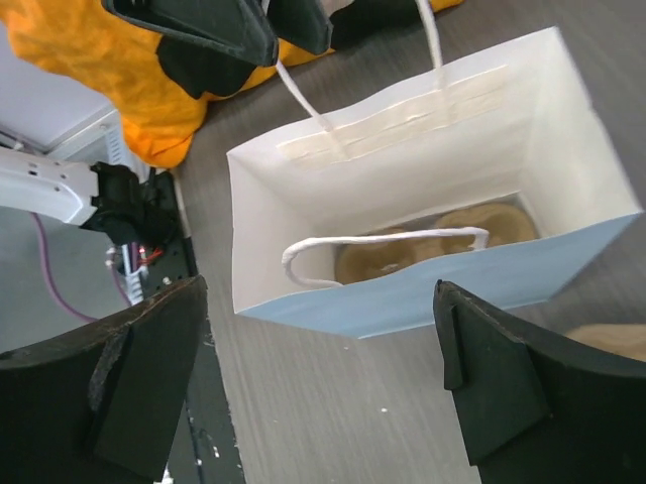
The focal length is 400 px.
Query: Estimate the real-world distance between the spot at pixel (623, 150) and the spot at pixel (615, 170). Give it in metres. Tell me briefly.
Result: Roughly 0.30 metres in a straight line.
Query: What's the distance to the spot at pixel (206, 124) from the camera position? Give it in metres. Answer in a sentence.
Result: Its depth is about 0.65 metres.
Query: The spot at pixel (570, 64) vs the spot at pixel (571, 436): is the first one farther from the camera? Answer yes or no.
Result: yes
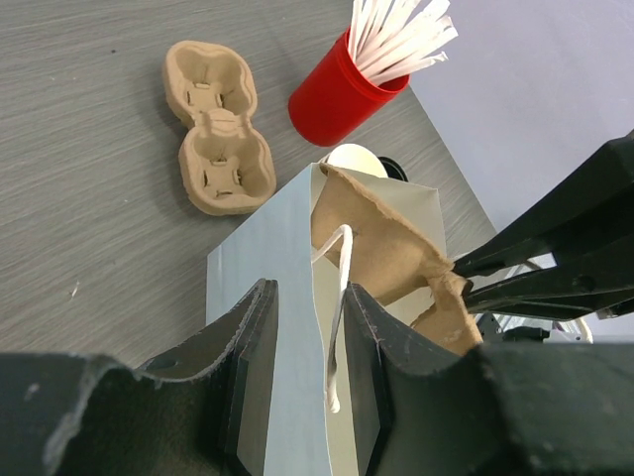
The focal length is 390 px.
Query: Estimate the real-world distance between the spot at pixel (10, 276) and the spot at pixel (526, 383). Give it in metres. Tell me briefly.
Result: Roughly 0.46 metres in a straight line.
Query: What's the distance to the spot at pixel (526, 383) from the camera position? Give it in metres. Answer in a sentence.
Result: Its depth is about 0.03 metres.
Query: The spot at pixel (595, 188) vs the spot at pixel (405, 102): is the first one farther from the camera? Answer yes or no.
Result: no
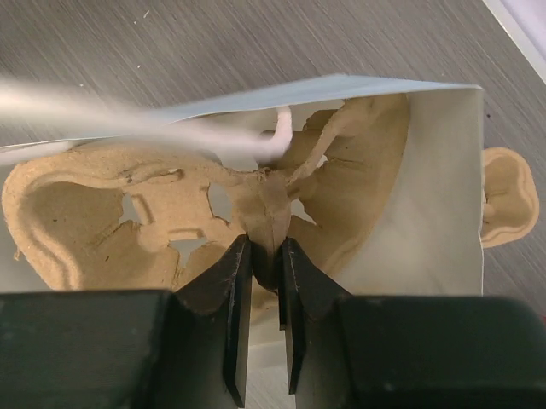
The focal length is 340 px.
Query: Estimate the real-world distance between the spot at pixel (415, 384) and the spot at pixel (237, 77). Give it in metres. Tell me briefly.
Result: Roughly 0.43 metres in a straight line.
Query: What's the distance to the spot at pixel (94, 89) from the camera position? Give it in metres. Answer in a sentence.
Result: Its depth is about 0.41 metres.
Query: The spot at pixel (152, 157) vs the spot at pixel (521, 217): is the first one farther from the camera? Answer yes or no.
Result: no
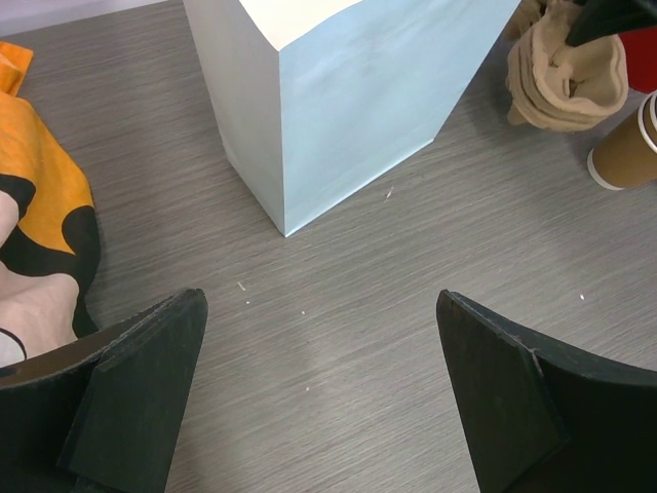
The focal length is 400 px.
Query: Estimate the real-world distance between the spot at pixel (261, 64) and the spot at pixel (184, 401). Give it in metres. Tell me briefly.
Result: Roughly 0.15 metres in a straight line.
Query: What's the distance to the spot at pixel (261, 64) from the camera position? Give it in metres. Answer in a sentence.
Result: Its depth is about 0.19 metres.
Query: The spot at pixel (1, 152) vs the spot at pixel (471, 91): is the first one farther from the camera? Answer yes or no.
Result: no
